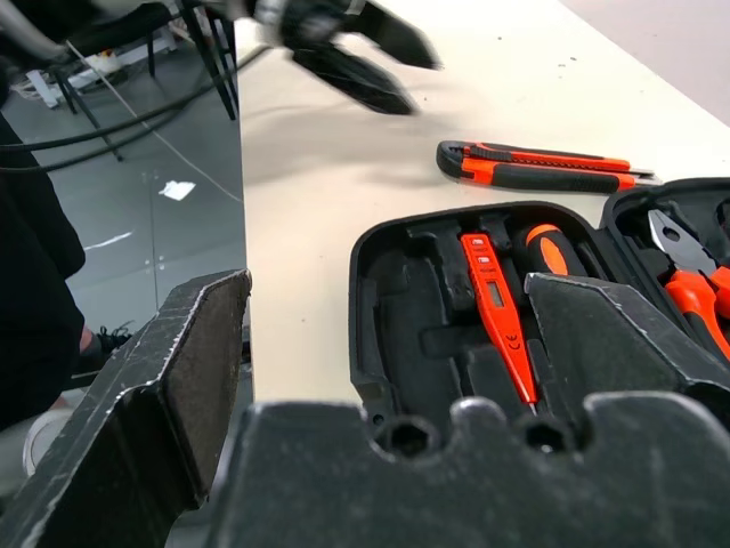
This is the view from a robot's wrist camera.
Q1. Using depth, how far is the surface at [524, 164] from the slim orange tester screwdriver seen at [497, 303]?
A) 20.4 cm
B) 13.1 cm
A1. B

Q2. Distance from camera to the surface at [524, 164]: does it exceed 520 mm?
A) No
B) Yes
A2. A

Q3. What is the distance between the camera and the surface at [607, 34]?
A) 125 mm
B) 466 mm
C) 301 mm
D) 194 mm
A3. B

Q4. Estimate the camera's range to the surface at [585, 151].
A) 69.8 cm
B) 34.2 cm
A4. B

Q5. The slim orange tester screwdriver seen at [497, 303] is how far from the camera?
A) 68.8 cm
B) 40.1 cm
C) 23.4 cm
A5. C

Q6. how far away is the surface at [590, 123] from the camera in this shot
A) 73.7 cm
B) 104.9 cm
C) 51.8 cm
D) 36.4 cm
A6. D

